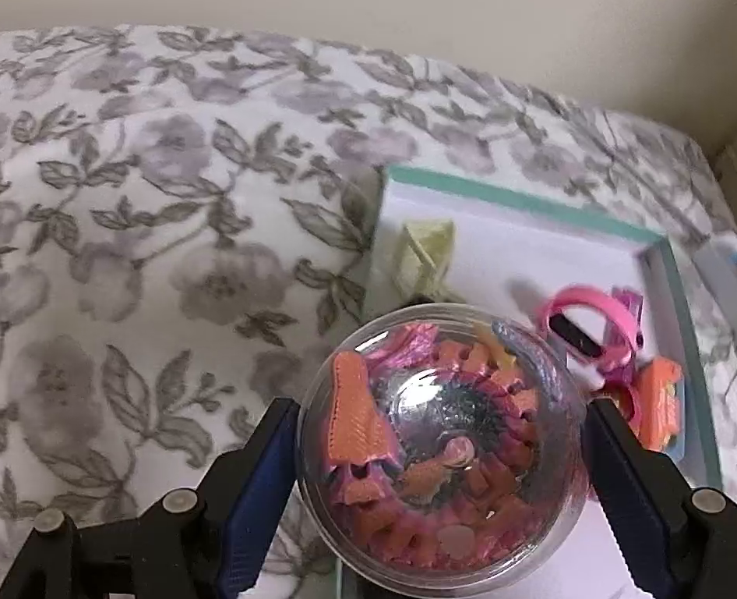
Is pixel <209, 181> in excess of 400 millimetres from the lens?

nope

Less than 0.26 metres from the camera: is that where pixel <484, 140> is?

nope

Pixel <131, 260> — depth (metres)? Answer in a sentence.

The estimated depth of pixel <131, 260> from the camera is 0.281 metres.

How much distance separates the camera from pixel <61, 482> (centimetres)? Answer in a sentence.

Looking through the camera, pixel <61, 482> is about 20.6 centimetres away.

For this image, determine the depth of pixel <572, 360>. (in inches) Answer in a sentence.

Pixel <572, 360> sits 11.4 inches from the camera.

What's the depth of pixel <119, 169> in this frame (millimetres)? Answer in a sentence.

Pixel <119, 169> sits 315 millimetres from the camera.

